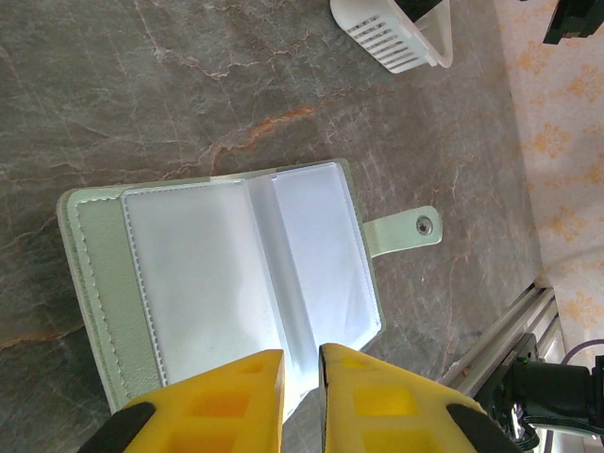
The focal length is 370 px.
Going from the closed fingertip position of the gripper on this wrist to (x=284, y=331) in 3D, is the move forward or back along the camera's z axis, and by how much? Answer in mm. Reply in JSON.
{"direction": "forward", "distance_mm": 60}

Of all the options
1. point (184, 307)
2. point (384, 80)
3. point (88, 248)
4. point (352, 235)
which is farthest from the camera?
point (384, 80)

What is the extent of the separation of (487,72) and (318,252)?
47.1 centimetres

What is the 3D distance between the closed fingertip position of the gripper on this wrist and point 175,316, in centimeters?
4.8

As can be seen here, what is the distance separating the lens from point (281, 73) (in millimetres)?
192

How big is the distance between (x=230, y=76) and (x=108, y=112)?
61 millimetres

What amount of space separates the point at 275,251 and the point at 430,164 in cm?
21.3

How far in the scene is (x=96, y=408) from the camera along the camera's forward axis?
0.11 m

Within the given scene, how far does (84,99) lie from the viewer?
11.9 centimetres

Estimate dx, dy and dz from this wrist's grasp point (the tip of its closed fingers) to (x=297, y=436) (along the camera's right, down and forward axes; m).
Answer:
(-0.001, 0.059, 0.072)

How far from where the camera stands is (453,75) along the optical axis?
396 millimetres

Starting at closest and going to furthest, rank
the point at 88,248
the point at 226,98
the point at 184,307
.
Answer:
the point at 88,248 < the point at 184,307 < the point at 226,98

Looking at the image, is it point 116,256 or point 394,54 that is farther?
point 394,54

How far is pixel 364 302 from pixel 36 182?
0.504 feet

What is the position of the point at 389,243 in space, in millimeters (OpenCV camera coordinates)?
(54, 10, 220)

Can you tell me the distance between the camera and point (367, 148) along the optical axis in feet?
0.80

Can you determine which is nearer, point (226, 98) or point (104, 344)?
point (104, 344)

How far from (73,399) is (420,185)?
0.26m

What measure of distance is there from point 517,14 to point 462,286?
0.56 m

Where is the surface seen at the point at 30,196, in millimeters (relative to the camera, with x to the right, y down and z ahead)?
(-76, -9, 105)

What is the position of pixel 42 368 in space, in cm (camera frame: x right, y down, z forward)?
(-7.0, 3.9, 10.2)

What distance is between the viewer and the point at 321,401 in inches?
7.05

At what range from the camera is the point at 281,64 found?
0.632 feet

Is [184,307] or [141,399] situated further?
[184,307]

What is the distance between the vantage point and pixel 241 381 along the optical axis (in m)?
0.07

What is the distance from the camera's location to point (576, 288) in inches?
23.82

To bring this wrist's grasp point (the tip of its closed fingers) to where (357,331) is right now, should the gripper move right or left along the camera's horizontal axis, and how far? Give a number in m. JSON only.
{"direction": "right", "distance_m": 0.029}
